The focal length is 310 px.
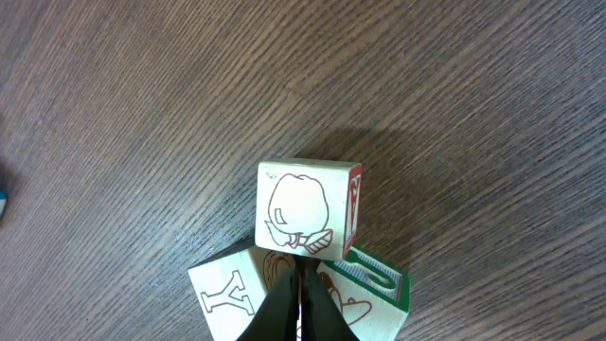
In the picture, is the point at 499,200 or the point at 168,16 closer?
the point at 499,200

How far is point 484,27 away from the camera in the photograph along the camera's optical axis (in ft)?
0.337

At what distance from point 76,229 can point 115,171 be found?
0.158 ft

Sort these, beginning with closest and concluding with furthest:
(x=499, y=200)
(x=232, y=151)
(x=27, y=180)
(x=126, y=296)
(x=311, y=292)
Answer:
(x=311, y=292), (x=499, y=200), (x=232, y=151), (x=126, y=296), (x=27, y=180)

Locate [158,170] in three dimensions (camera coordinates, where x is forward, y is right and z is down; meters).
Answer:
(0.153, -0.071, 0.000)

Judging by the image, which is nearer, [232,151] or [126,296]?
[232,151]

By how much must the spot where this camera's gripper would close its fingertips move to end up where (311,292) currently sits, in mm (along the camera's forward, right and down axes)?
(-21, 3, -5)

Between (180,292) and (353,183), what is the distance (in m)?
0.110

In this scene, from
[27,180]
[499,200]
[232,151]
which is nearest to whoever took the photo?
[499,200]

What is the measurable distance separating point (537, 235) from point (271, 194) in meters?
0.090

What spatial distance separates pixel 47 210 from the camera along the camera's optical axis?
0.601 feet

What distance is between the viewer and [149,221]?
157mm

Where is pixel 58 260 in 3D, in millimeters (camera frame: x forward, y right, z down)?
(184, -146, 55)

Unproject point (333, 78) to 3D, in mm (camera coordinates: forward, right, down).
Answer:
(121, 13, -36)

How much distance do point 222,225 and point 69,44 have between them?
0.133m

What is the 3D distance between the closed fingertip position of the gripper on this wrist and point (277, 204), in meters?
0.025

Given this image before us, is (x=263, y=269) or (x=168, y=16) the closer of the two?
(x=263, y=269)

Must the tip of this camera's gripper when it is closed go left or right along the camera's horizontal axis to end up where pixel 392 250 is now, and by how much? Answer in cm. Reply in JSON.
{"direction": "right", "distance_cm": 3.6}

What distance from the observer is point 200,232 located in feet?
0.483

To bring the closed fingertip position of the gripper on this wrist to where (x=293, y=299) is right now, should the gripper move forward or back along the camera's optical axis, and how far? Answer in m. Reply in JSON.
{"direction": "back", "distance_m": 0.022}

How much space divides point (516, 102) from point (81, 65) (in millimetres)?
204

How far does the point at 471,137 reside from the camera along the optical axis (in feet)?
0.350

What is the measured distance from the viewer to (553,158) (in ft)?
0.325

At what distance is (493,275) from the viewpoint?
4.24 inches

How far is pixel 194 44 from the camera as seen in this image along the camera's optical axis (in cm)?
14.0

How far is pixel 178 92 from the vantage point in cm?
14.5
